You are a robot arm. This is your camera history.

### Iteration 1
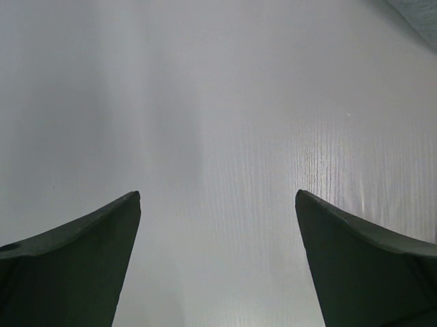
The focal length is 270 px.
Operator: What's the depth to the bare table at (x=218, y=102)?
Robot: Approximately 11.0 inches.
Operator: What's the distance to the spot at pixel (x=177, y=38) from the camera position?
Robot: Approximately 10.7 inches.
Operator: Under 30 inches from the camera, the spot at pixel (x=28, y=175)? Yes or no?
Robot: Yes.

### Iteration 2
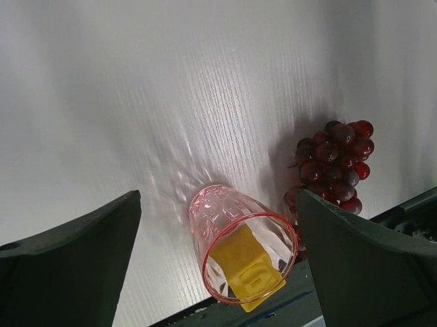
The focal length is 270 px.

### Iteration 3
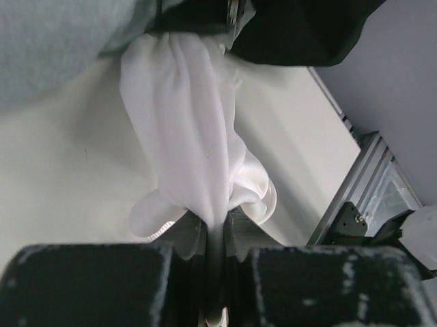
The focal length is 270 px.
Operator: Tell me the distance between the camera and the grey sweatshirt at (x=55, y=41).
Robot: Approximately 8.0 inches.

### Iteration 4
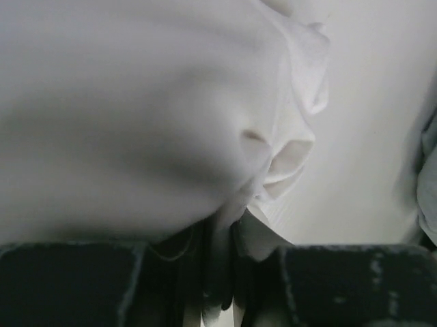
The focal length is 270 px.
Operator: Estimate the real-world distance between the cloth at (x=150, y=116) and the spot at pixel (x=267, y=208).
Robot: Approximately 5.5 inches.
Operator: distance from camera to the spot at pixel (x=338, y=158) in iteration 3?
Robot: Approximately 20.3 inches.
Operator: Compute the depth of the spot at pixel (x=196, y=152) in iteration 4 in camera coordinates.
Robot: Approximately 4.8 inches.
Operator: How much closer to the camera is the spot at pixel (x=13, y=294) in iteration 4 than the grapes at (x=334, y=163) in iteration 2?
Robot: 9.3 inches.
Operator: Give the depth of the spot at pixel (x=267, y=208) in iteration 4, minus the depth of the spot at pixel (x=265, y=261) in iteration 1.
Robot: -2.7 inches.
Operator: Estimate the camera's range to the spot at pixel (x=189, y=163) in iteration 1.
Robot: Approximately 11.3 inches.
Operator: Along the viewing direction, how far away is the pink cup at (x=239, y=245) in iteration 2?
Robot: Approximately 11.1 inches.
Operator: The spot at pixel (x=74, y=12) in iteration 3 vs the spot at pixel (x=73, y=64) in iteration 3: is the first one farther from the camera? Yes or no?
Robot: No.
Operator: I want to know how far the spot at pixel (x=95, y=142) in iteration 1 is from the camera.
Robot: Approximately 11.0 inches.
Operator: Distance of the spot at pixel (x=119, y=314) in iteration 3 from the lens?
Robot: Approximately 1.2 inches.
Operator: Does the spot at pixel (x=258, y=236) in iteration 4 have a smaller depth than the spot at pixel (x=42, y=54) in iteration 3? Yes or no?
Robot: Yes.
